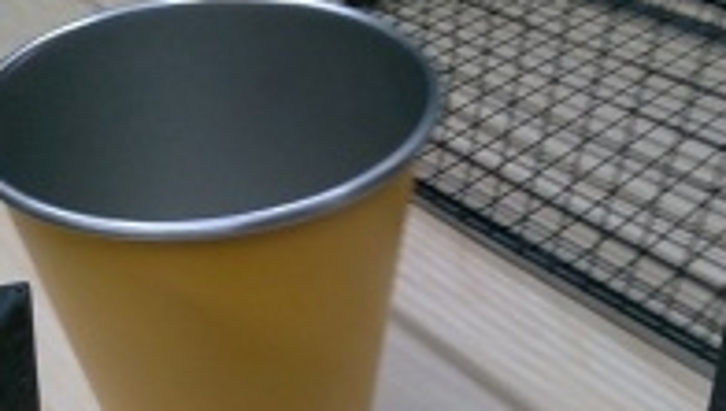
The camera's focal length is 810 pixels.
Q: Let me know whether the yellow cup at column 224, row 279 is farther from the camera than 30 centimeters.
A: No
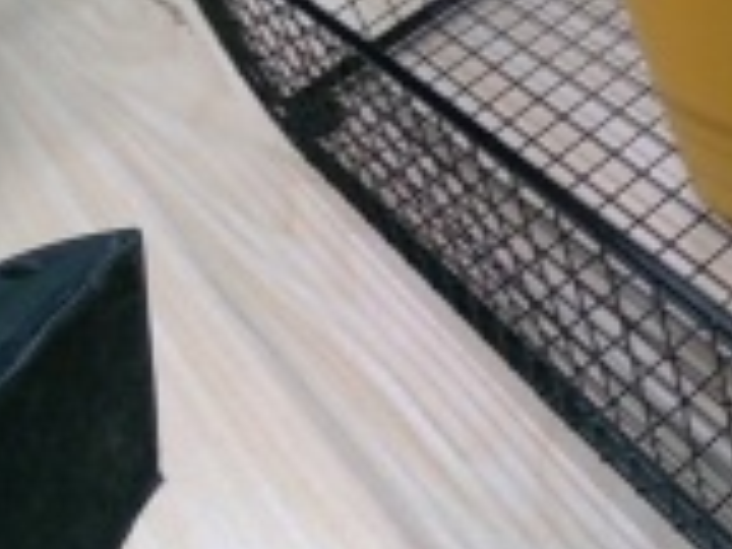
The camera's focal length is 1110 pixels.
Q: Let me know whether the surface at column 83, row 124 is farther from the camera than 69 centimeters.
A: No
